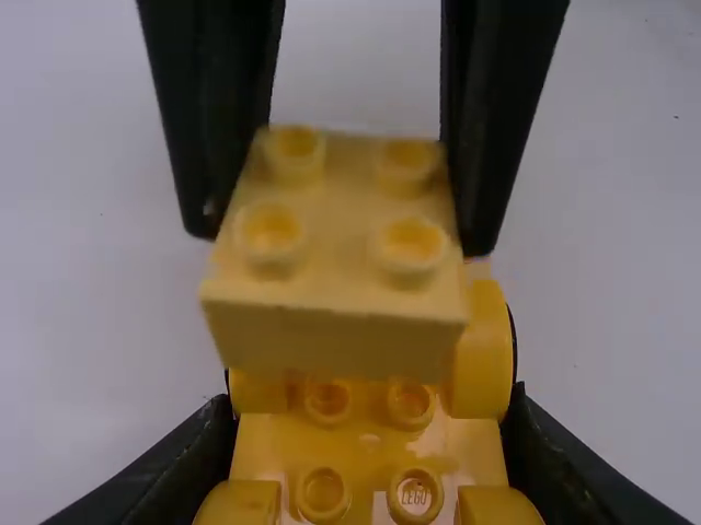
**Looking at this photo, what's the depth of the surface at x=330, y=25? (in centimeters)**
~22.9cm.

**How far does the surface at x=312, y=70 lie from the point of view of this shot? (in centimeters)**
~20.2cm.

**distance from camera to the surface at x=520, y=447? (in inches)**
~3.1in.

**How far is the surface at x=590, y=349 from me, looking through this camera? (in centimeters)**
~11.7cm.

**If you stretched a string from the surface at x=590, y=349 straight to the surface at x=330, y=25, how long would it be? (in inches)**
~8.1in.

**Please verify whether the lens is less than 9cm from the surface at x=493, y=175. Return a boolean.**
True

